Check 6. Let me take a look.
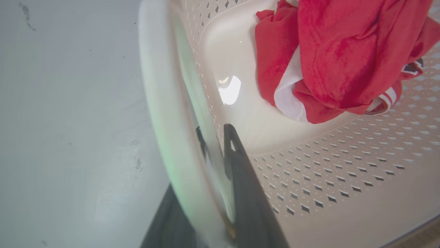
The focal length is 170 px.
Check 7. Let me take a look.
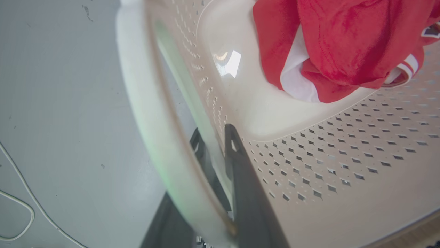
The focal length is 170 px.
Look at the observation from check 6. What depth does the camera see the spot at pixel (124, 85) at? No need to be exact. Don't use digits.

Twenty-three centimetres.

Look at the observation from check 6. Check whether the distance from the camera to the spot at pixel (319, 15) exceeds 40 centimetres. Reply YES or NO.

NO.

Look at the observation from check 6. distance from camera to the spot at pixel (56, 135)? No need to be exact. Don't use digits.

Twenty-three centimetres.

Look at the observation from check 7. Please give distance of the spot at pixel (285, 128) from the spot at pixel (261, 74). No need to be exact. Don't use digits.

Nine centimetres.

